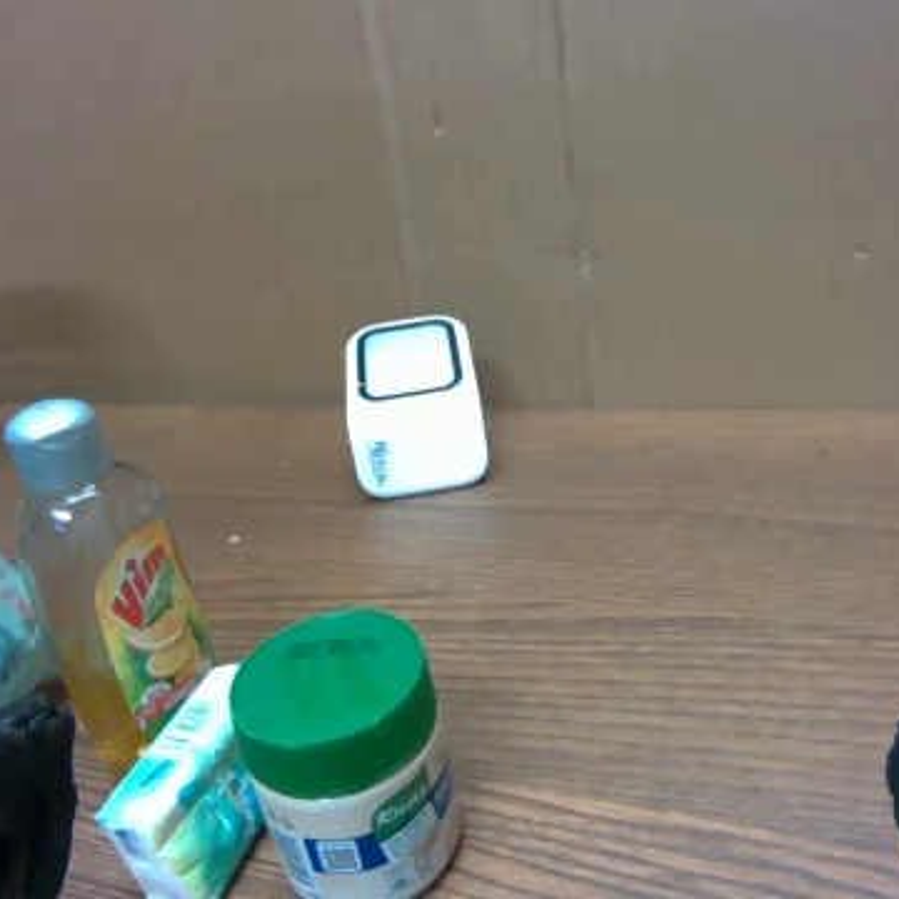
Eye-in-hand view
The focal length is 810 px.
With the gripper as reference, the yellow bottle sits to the left.
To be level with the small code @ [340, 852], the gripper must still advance 111 millimeters.
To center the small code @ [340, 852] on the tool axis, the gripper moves 55 millimeters to the left and 158 millimeters down.
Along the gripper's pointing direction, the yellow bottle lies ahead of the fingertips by 183 millimeters.
